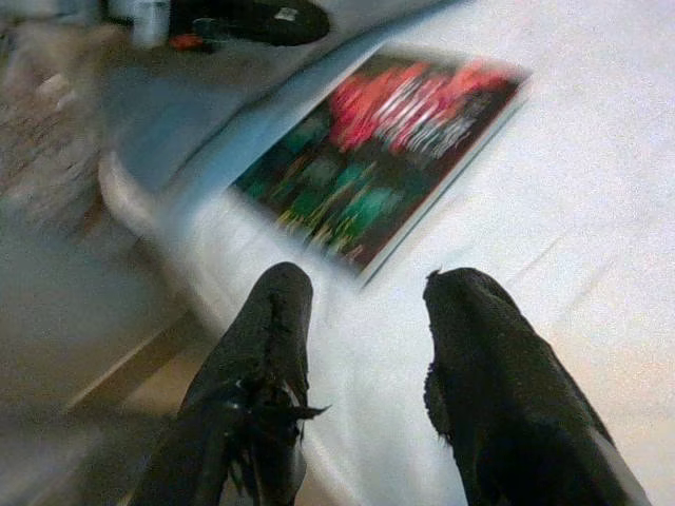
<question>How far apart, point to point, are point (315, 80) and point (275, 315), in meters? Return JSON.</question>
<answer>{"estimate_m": 0.357}</answer>
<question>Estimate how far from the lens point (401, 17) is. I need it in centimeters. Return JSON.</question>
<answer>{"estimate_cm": 41.8}</answer>
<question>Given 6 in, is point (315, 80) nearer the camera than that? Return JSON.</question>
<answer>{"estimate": false}</answer>
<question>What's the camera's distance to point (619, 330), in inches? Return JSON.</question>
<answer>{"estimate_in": 8.6}</answer>
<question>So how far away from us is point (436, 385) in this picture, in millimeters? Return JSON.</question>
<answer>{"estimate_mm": 86}</answer>
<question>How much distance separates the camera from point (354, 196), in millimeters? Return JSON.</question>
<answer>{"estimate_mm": 300}</answer>
